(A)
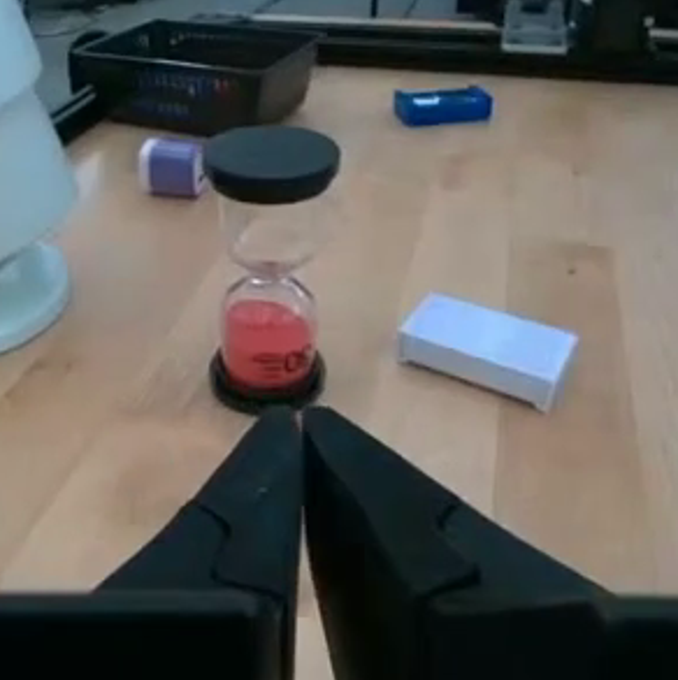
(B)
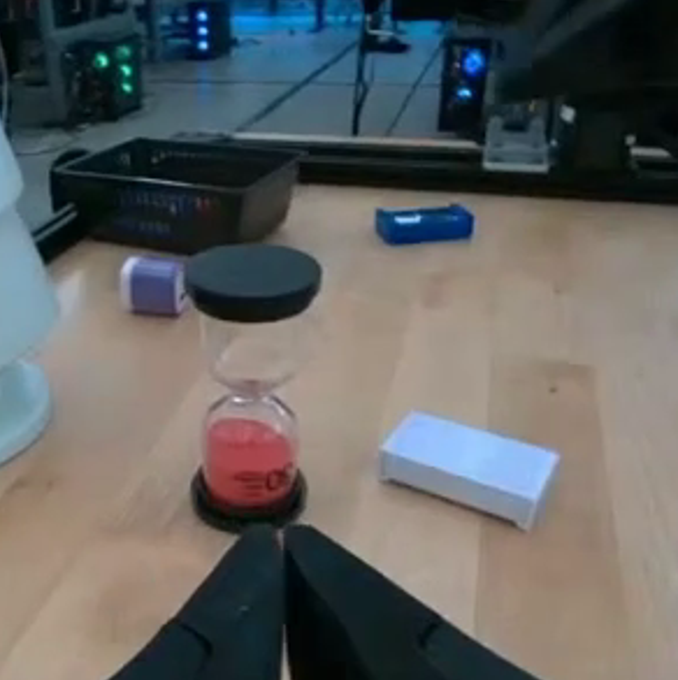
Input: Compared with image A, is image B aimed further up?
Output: Yes.
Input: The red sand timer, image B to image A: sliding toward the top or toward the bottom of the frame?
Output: Toward the top.
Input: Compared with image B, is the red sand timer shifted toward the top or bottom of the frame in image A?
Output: Top.
